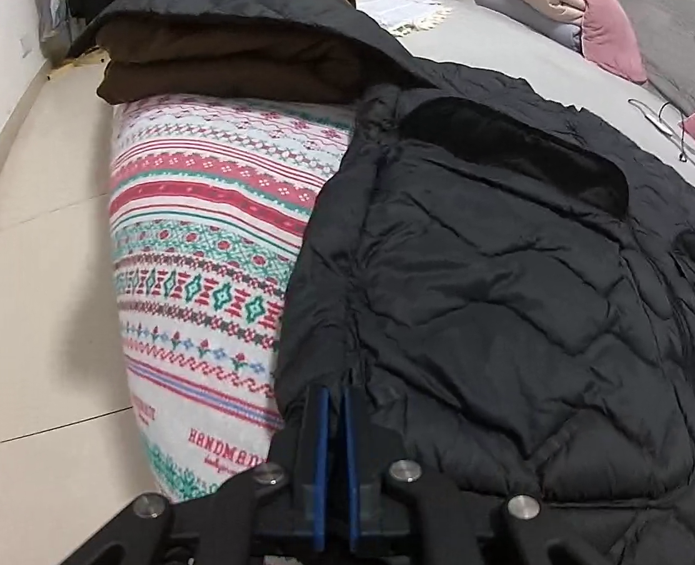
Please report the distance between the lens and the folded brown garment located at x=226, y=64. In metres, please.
0.310 metres
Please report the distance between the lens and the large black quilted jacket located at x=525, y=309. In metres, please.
0.195 metres
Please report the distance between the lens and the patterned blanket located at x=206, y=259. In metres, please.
0.197 metres
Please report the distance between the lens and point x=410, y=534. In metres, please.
0.060 metres
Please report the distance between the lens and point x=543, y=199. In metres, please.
0.264 metres
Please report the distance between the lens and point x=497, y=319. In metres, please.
0.189 metres
